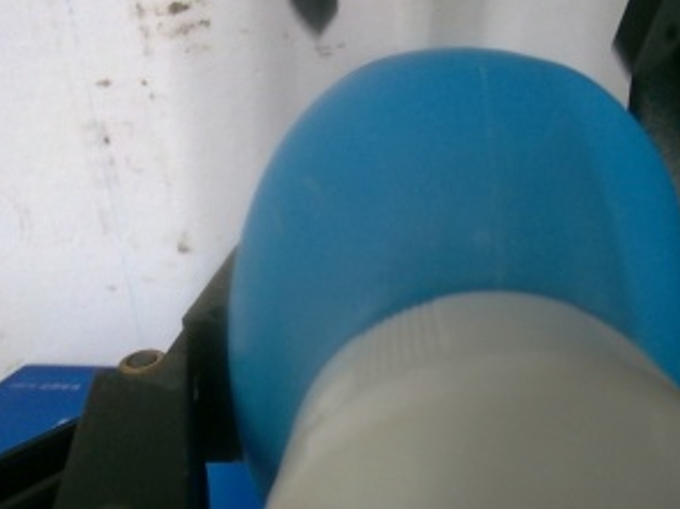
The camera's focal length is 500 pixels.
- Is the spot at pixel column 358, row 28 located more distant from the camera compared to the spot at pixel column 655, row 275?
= yes
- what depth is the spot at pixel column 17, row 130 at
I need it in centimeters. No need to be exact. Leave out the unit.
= 30
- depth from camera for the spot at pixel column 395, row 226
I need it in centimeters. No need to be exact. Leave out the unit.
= 7
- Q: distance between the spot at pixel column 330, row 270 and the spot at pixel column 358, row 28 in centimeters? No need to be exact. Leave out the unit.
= 22
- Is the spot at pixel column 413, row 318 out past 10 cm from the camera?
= no
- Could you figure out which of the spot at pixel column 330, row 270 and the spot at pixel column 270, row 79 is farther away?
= spot at pixel column 270, row 79
